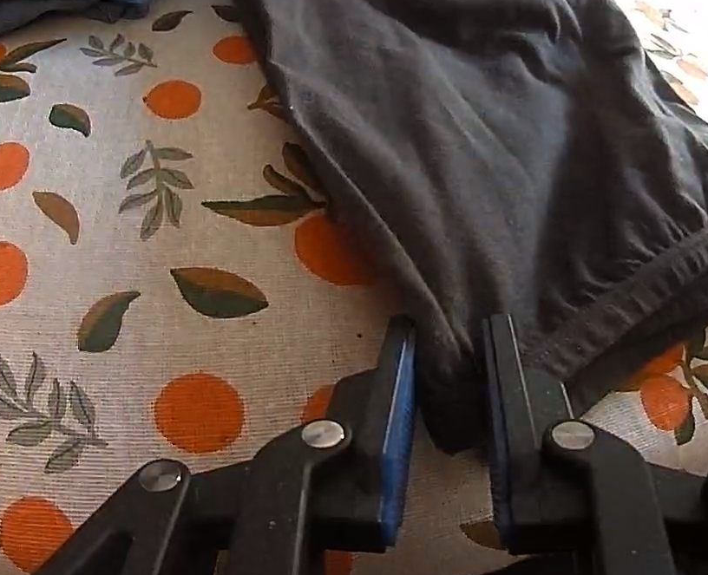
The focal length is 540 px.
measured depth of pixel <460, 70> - 17.9 centimetres
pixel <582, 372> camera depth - 12.7 centimetres
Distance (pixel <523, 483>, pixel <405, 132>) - 11.2 centimetres
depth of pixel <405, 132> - 15.6 centimetres
